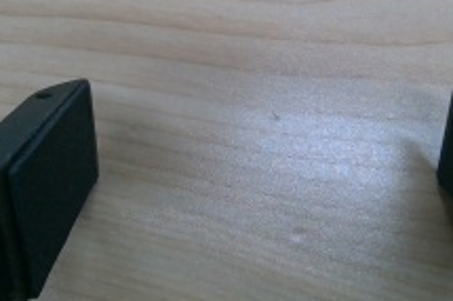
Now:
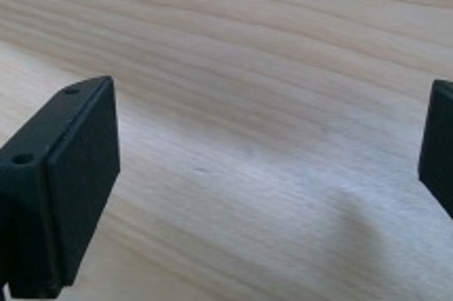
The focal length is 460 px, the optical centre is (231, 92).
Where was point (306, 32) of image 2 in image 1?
[112, 14]
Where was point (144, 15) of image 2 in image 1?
out of view
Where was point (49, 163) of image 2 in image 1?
on the gripper
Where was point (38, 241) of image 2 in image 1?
on the gripper
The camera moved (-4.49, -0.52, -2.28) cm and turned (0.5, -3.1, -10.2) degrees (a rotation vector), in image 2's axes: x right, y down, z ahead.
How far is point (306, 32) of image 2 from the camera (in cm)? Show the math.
Same point in image 1: (112, 14)
Lens distortion: small
With the camera's turn undone = (112, 14) rotated by (-0.5, 3.1, 10.2) degrees = (153, 2)
Parallax in x = 153 − 306 = -153 px
Pixels from centre = 153 − 231 = -78 px
Depth = (focal length × move right − pixels from centre × move ahead) ÷ parallax = (460 × (-4.49) − (-78) × (-2.28)) ÷ (-153) = (-2065.4 − 177.84) ÷ (-153) = -2243.24 ÷ (-153) = 14.7 cm
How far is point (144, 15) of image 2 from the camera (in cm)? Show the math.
Same point in image 1: out of view, so can't triangulate
Depth by eye ≈ 14.7 cm
